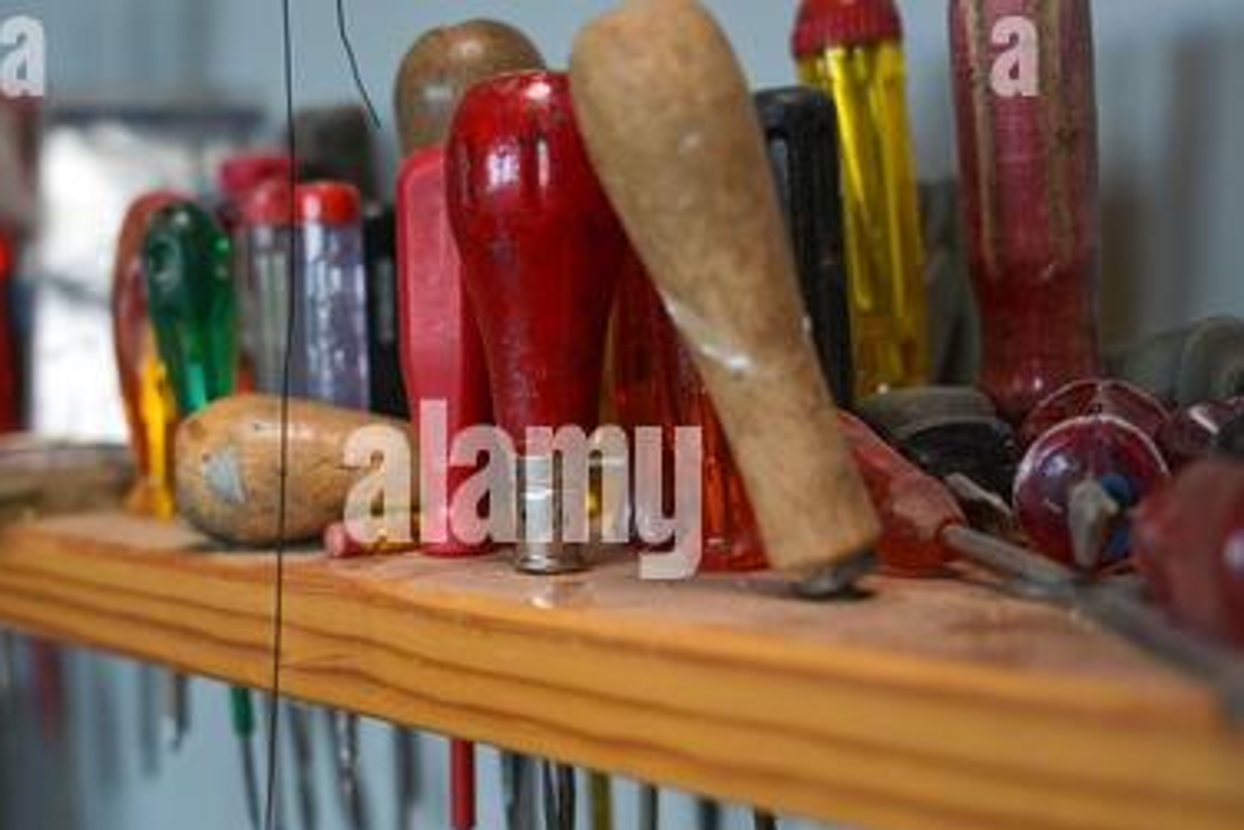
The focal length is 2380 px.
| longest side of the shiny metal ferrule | 2.8 cm. |
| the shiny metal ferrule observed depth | 54.5 cm. |
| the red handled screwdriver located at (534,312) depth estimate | 53.5 cm. |
